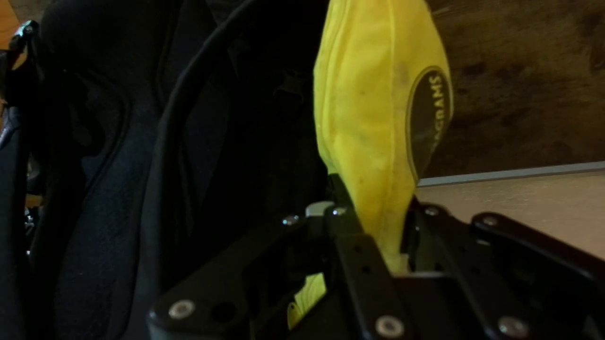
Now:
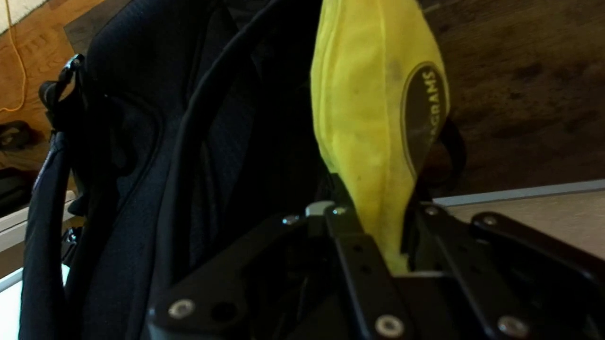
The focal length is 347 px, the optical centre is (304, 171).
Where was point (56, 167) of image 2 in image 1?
[14, 147]
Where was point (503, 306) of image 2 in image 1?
on the gripper
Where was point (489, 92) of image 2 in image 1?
hidden
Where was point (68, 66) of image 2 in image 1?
[20, 33]
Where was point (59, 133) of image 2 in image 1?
[13, 108]
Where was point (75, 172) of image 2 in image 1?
[34, 152]
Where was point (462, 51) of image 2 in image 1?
hidden
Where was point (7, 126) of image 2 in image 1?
out of view
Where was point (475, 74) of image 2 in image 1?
hidden
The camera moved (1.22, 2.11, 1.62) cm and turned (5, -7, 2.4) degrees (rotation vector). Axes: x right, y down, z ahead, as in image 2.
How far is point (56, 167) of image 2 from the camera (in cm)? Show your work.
Match in image 1: (14, 147)
Lens distortion: small
With the camera's turn undone = (14, 147) rotated by (-5, 7, -2.4) degrees = (80, 188)
Shift in x = 80 - 56 = 24 px
Pixels from centre = 80 - 304 = -224 px
Depth = (focal length * move right - pixels from centre * move ahead) / shift = (347 * 1.22 - (-224) * 1.62) / 24 = (423.34 - (-362.88)) / 24 = 786.22 / 24 = 32.8 cm
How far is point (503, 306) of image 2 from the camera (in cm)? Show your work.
Match in image 1: it moves with the camera, so can't triangulate
Estimated depth: about 7.4 cm
